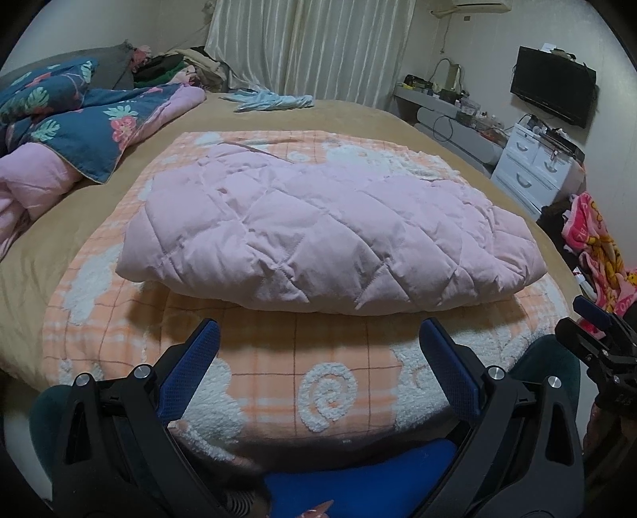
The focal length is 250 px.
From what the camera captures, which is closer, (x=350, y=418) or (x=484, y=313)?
(x=350, y=418)

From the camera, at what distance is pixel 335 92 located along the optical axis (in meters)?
2.423

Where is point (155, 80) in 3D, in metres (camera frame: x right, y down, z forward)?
(-1.294, -1.381, 1.247)

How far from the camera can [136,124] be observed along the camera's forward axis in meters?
0.546

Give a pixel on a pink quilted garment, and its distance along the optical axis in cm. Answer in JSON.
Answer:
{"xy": [327, 235], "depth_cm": 22.2}

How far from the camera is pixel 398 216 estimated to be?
0.258 m

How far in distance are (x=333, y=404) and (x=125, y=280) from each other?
29.6 cm

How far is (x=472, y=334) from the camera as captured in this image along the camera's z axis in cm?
28.2

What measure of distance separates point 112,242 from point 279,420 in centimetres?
36.0

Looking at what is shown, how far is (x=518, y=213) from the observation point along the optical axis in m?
0.636

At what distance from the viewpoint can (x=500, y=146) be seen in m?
1.307

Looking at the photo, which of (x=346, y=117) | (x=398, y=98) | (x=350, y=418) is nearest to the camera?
(x=350, y=418)

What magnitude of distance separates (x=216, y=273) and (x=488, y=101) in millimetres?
2634

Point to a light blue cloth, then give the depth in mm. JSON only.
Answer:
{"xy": [271, 102], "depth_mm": 1057}

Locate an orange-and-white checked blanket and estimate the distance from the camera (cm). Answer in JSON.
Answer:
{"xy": [279, 379], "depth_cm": 22.3}

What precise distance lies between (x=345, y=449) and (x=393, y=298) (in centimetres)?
18.1

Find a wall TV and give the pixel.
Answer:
[553, 86]

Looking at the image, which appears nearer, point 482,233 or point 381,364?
point 381,364

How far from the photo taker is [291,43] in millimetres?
1915

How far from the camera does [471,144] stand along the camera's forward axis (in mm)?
1509

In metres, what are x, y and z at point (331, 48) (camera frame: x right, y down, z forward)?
(0.149, -2.291, 2.019)
